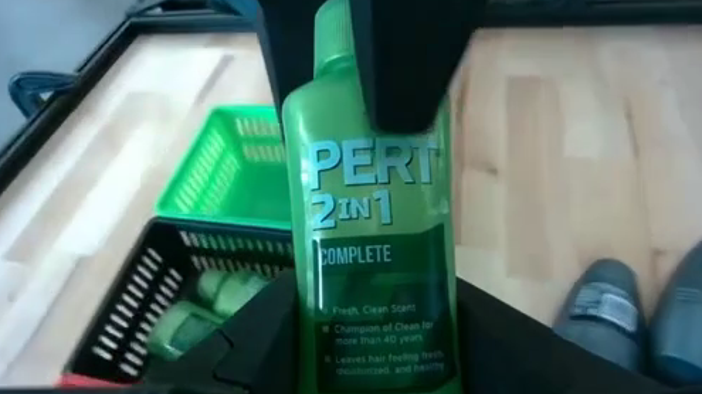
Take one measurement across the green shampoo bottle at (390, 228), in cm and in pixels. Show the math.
Physical size ≈ 3.0 cm
Opposite edges: (293, 230), (451, 227)
Size in the image = √((451 - 293)² + (230 - 227)²) = 158 px
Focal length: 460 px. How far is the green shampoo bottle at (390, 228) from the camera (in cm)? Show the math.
Distance = focal length · physical size / size in the image = 460 · 3.0 / 158 = 8.7 cm
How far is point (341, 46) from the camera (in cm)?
9.8
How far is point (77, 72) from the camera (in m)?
0.52
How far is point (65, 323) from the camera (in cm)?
32.6
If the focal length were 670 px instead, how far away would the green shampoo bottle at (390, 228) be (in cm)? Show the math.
Distance = focal length · physical size / size in the image = 670 · 3.0 / 158 = 12.7 cm
